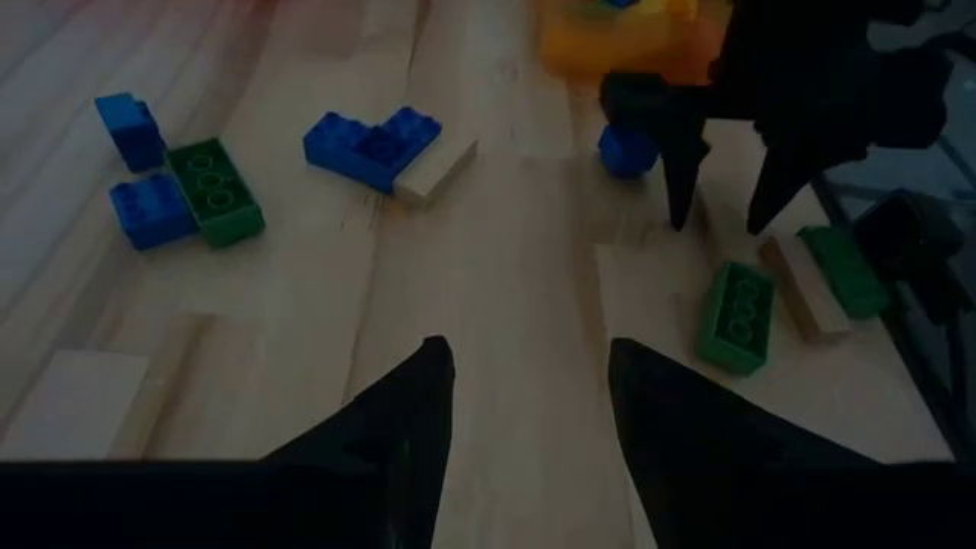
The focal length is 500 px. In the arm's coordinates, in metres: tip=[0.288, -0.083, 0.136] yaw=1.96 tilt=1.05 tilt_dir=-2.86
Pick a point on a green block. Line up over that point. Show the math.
Green block: at (224, 208)
Going straight down, the gripper lands at: (457, 521)
Gap right in the picture ≈ -0.136 m
Gap up in the picture ≈ 0.142 m
Picture right, in the arm's axes = (cos(yaw), sin(yaw)) = (cos(1.96), sin(1.96)) = (-0.379, 0.925)
Picture up, in the arm's axes = (-sin(yaw), cos(yaw)) = (-0.925, -0.379)
Move = gap right * picture right + gap up * picture up = -0.136 * (-0.379, 0.925) + 0.142 * (-0.925, -0.379) = (-0.080, -0.180) m
Goal = tip + move = (0.288, -0.083) + (-0.080, -0.180) = (0.208, -0.263) m
Distance to move = sqrt((-0.080)^2 + (-0.180)^2) = 0.197 m
Lined up to begin with (within 0.02 m)? 0.197 >= 0.02, so no
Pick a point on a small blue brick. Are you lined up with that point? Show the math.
Small blue brick: at (127, 116)
Going straight down, the gripper lands at: (457, 521)
Gap right in the picture ≈ -0.204 m
Gap up in the picture ≈ 0.193 m
Picture right, in the arm's axes = (cos(yaw), sin(yaw)) = (cos(1.96), sin(1.96)) = (-0.379, 0.925)
Picture up, in the arm's axes = (-sin(yaw), cos(yaw)) = (-0.925, -0.379)
Move = gap right * picture right + gap up * picture up = -0.204 * (-0.379, 0.925) + 0.193 * (-0.925, -0.379) = (-0.101, -0.262) m
Goal = tip + move = (0.288, -0.083) + (-0.101, -0.262) = (0.187, -0.345) m
Distance to move = sqrt((-0.101)^2 + (-0.262)^2) = 0.281 m
Lined up (within 0.02 m)? 0.281 >= 0.02, so no
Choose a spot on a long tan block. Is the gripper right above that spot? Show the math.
Long tan block: at (818, 314)
Going straight down, the gripper lands at: (457, 521)
Gap right in the picture ≈ 0.214 m
Gap up in the picture ≈ 0.120 m
Picture right, in the arm's axes = (cos(yaw), sin(yaw)) = (cos(1.96), sin(1.96)) = (-0.379, 0.925)
Picture up, in the arm's axes = (-sin(yaw), cos(yaw)) = (-0.925, -0.379)
Move = gap right * picture right + gap up * picture up = 0.214 * (-0.379, 0.925) + 0.120 * (-0.925, -0.379) = (-0.192, 0.152) m
Goal = tip + move = (0.288, -0.083) + (-0.192, 0.152) = (0.096, 0.069) m
Distance to move = sqrt((-0.192)^2 + 0.152^2) = 0.245 m
Lined up (within 0.02 m)? 0.245 >= 0.02, so no
